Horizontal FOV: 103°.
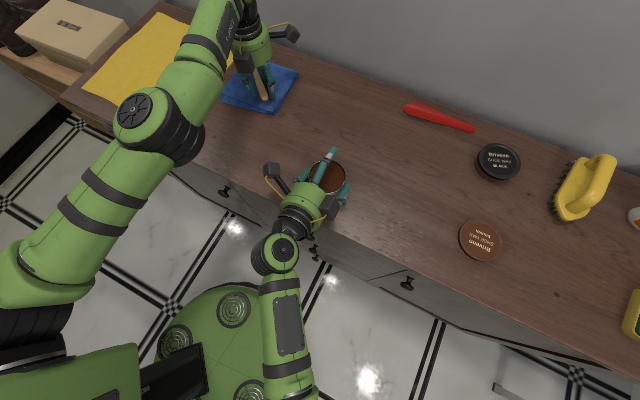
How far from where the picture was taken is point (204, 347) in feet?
3.236

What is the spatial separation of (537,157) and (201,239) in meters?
1.417

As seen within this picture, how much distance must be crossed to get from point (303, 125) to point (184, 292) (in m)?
1.119

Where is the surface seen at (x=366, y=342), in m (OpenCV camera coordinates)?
(0.217, 0.666, 1.194)

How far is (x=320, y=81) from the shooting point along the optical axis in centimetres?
68.1

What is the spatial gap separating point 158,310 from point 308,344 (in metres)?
0.754

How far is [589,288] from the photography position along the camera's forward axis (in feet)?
1.625

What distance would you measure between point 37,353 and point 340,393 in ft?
3.722

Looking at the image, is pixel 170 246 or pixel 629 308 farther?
pixel 170 246

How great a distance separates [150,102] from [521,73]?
0.656 meters

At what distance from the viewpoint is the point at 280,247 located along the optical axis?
38.5cm

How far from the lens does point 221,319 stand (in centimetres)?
101.7

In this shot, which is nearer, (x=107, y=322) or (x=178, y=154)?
(x=178, y=154)

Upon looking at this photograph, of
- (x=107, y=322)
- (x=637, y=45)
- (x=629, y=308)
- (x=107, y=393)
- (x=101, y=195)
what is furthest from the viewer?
(x=107, y=322)

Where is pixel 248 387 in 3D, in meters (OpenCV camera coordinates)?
(-0.263, 0.689, 0.939)

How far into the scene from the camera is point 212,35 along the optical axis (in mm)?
363

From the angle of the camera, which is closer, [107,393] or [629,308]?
[107,393]

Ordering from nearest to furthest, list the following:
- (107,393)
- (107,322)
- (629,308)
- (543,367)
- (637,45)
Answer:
(107,393) < (637,45) < (629,308) < (543,367) < (107,322)

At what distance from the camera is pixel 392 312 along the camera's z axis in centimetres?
123.6

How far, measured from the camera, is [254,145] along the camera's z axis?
61.7 cm

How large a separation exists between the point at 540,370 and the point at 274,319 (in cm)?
144.3

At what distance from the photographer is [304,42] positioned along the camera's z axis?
27.34 inches

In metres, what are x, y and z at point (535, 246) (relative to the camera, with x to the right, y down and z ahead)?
(0.442, 0.095, 0.524)
